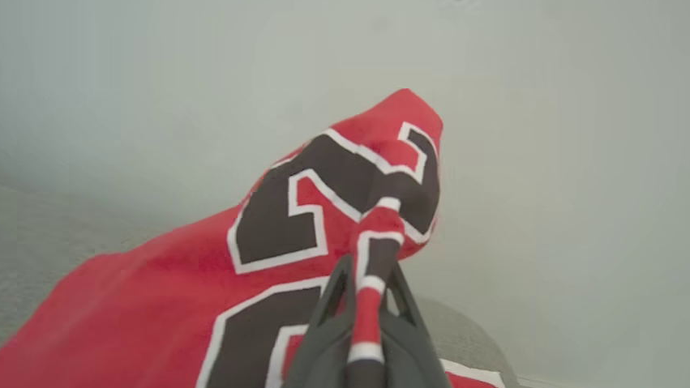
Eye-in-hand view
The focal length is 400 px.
* **the surface at column 276, row 12 → the surface at column 589, row 47 length:** 26.9 centimeters.
* **spatial distance the surface at column 561, row 235 to the surface at column 647, row 43:** 20.2 centimeters.
* **larger camera distance the surface at column 561, row 235 or the surface at column 276, row 12:** The surface at column 561, row 235.
* **the surface at column 530, row 189 → the surface at column 634, row 175 length:** 10.6 centimeters.
